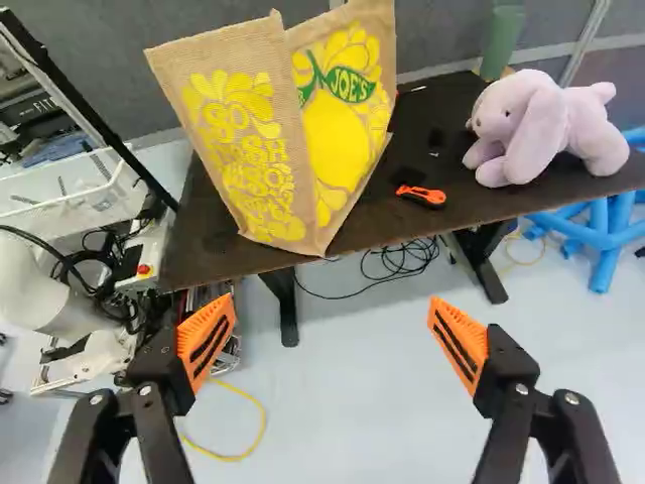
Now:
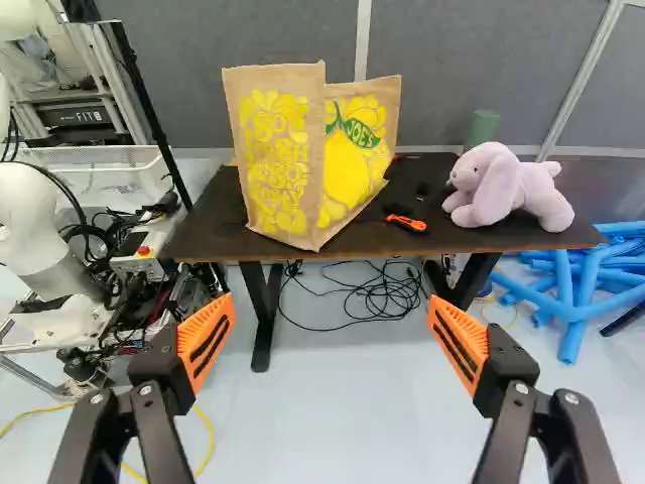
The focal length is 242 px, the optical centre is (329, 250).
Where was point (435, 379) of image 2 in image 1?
hidden
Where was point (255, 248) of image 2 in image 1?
[255, 261]
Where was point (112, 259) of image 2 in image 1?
[116, 284]
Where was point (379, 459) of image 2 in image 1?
[414, 409]
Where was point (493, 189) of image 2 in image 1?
[531, 140]
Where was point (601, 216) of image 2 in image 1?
[640, 119]
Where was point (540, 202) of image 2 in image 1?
[589, 142]
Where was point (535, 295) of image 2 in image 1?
[565, 225]
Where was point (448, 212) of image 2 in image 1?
[471, 168]
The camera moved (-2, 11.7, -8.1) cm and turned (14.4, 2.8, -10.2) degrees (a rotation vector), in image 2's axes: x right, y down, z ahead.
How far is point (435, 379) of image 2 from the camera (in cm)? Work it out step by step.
Match in image 1: hidden, so can't triangulate
Estimated depth ≈ 91.0 cm
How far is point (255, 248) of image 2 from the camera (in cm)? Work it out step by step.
Match in image 1: (255, 261)
Lens distortion: small
Without the rotation = (255, 261) rotated by (-14.4, -2.8, 10.2) degrees = (232, 309)
Parallax in y = 309 - 248 = 61 px
Pixels from centre = 309 - 250 = 59 px
Depth = (focal length × move down - pixels from centre × move ahead) / parallax = (242 × 11.7 - 59 × (-8.1)) / 61 = (2831.4 - (-477.9)) / 61 = 3309.3 / 61 = 54.3 cm
